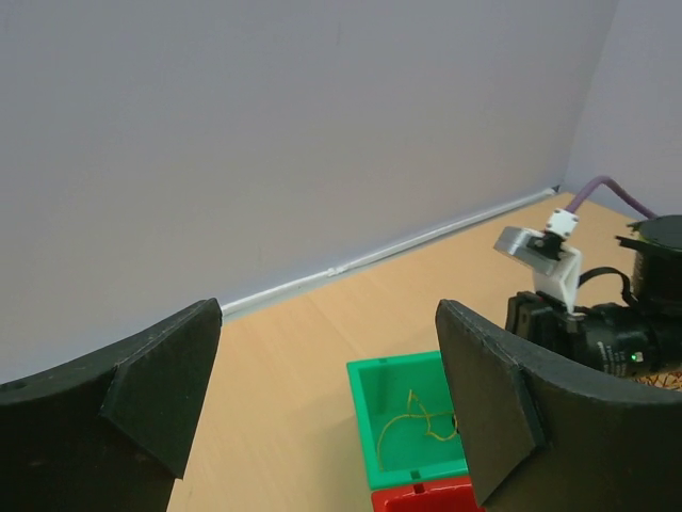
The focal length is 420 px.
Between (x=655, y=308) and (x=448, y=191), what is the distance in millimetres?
433

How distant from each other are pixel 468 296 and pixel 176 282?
391 millimetres

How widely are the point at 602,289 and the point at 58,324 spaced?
706 millimetres

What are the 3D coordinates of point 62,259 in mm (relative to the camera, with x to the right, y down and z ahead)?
(-299, -3, 439)

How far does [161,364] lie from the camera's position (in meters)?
0.103

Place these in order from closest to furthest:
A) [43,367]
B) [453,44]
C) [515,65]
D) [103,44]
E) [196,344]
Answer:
[196,344] < [103,44] < [43,367] < [453,44] < [515,65]

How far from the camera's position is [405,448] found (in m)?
0.398

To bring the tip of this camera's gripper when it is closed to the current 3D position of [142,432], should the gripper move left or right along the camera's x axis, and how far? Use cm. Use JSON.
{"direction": "left", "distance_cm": 4.0}

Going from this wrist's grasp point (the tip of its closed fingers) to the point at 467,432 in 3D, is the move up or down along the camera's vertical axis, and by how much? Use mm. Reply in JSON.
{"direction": "down", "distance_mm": 33}

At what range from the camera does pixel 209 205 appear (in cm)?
49.6

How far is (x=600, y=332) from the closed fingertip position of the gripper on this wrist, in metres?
0.253

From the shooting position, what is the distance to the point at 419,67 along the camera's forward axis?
0.550m

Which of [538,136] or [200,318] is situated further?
[538,136]

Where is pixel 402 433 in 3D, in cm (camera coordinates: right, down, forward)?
(5.8, 16.9, 41.1)

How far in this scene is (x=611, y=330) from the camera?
12.06 inches

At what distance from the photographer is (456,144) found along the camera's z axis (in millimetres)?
661

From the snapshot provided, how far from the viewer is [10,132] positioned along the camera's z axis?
0.362 meters

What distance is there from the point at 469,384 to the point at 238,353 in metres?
0.430

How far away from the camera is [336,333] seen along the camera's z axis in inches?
20.89

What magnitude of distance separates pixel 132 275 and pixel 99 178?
12.3cm

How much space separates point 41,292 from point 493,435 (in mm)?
501

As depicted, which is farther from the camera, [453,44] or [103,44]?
[453,44]

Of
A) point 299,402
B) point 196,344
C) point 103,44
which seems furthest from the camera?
point 299,402

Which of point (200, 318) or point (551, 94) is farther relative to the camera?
point (551, 94)

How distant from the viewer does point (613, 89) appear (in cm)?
73.9

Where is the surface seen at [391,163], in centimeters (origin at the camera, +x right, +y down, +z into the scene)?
(7.0, -14.4, 61.0)

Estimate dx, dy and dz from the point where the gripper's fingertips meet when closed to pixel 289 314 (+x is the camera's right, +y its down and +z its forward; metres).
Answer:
(-0.068, 0.054, 0.413)
